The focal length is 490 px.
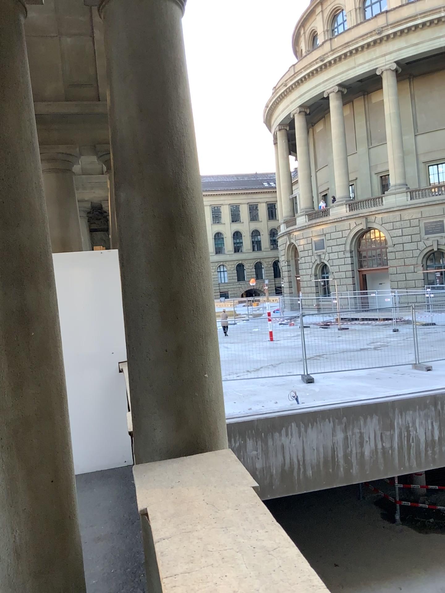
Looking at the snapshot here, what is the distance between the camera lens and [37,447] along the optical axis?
191 centimetres

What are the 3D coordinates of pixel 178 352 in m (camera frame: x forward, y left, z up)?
(2.03, 0.18, -0.26)

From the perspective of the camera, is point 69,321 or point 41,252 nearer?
point 41,252

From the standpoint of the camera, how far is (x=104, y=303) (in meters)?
4.80

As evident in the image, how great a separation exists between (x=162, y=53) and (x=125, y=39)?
0.57 feet

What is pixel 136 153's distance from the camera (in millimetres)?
2027

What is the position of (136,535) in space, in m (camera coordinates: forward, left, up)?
(3.36, 0.58, -1.68)

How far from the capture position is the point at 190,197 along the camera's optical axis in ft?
6.88

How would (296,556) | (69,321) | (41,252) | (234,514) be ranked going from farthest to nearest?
(69,321), (41,252), (234,514), (296,556)

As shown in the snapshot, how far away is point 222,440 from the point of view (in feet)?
6.93

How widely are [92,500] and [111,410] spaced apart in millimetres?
968

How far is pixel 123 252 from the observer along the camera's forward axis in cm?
211

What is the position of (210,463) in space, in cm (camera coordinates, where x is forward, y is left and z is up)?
(182, 4, -64)

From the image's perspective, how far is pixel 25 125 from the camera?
1972mm

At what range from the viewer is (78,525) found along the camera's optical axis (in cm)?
340

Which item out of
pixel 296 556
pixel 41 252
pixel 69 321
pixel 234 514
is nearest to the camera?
pixel 296 556

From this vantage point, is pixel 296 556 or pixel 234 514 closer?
pixel 296 556

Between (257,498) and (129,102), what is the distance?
1.60 m

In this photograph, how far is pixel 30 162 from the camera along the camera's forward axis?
1.99 metres

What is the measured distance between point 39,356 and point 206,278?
74 centimetres

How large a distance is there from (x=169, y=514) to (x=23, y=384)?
822 mm

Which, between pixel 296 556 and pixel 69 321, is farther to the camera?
pixel 69 321

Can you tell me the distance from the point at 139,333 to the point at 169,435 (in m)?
0.44
